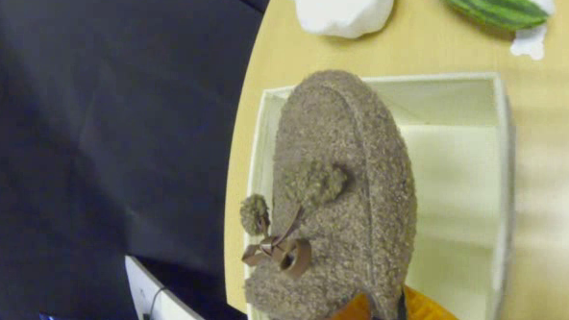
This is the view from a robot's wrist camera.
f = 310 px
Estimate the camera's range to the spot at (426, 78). 16.3 centimeters
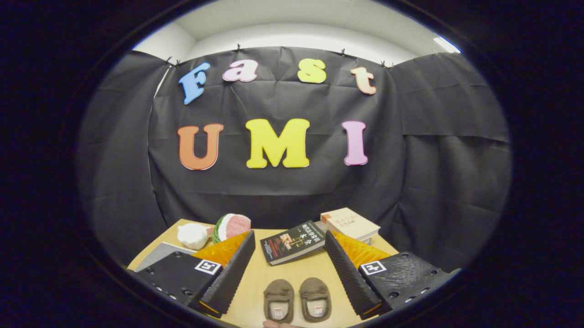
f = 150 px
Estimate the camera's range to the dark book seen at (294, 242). 50.3 centimeters
